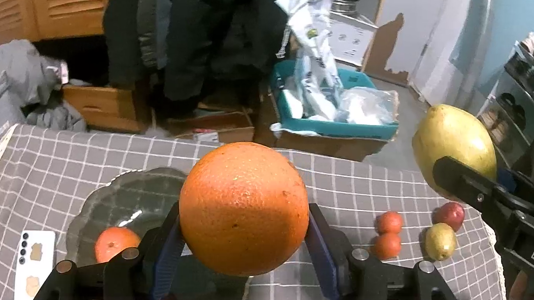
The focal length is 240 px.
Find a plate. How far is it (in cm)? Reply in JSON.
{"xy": [205, 299], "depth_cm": 24.6}
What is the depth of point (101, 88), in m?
0.720
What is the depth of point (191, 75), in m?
0.551
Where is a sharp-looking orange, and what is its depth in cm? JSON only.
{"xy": [244, 199], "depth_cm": 8.4}
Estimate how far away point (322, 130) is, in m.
0.560
